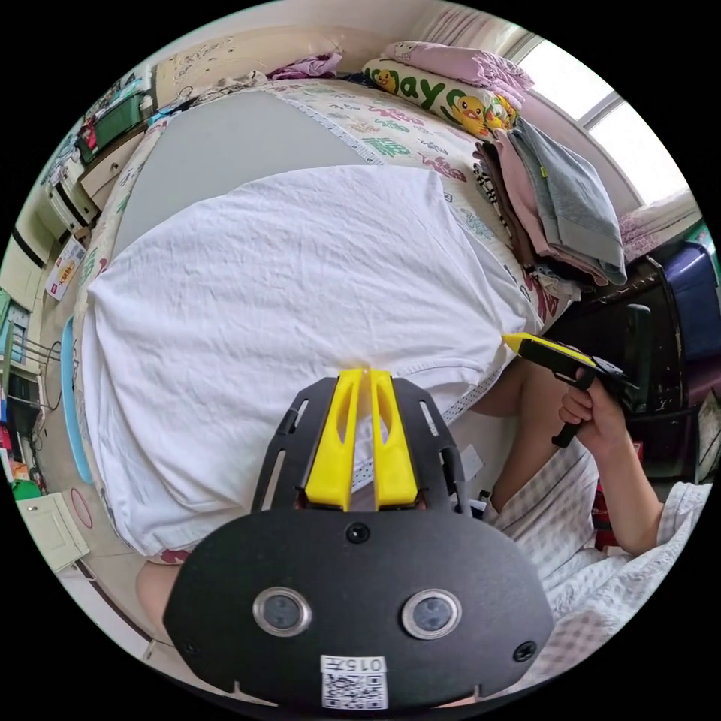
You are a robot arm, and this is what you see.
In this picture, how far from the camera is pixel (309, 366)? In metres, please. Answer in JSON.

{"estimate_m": 0.184}

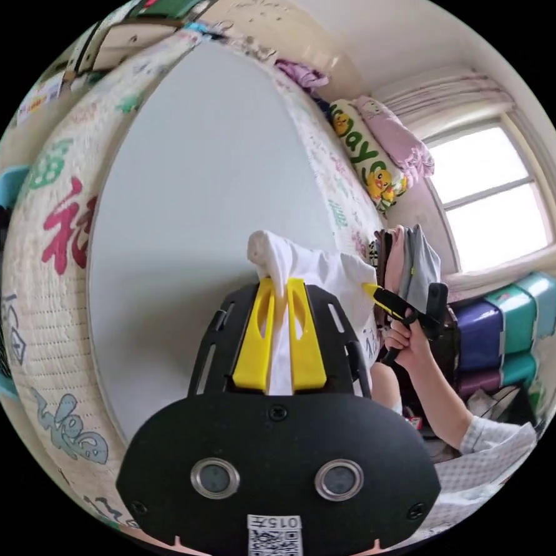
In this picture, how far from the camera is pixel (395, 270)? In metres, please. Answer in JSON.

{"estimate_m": 0.580}

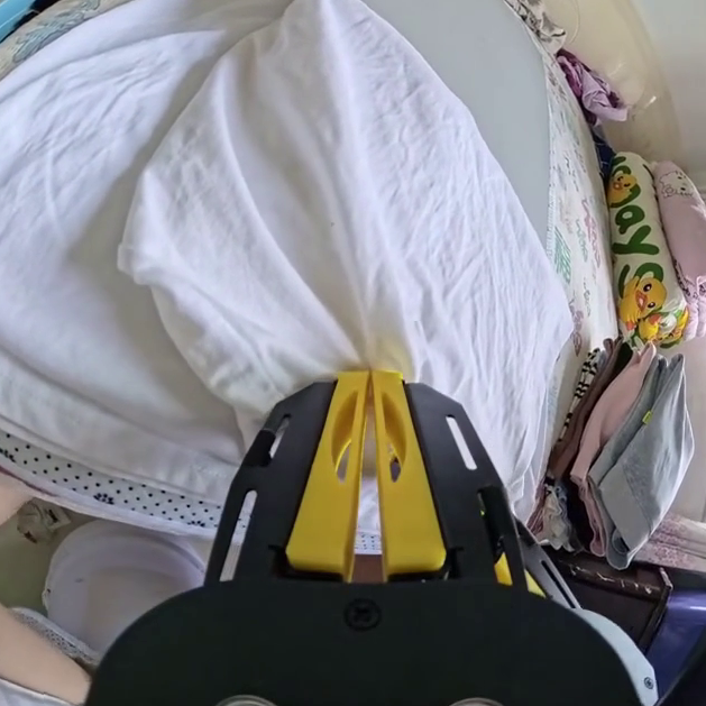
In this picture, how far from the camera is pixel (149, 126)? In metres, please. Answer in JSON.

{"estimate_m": 0.116}

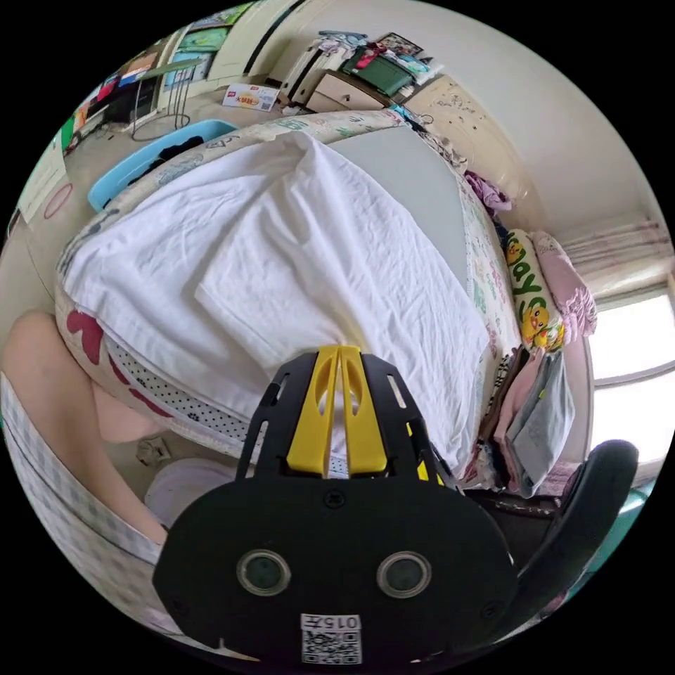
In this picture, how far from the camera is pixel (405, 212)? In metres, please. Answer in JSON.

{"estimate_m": 0.270}

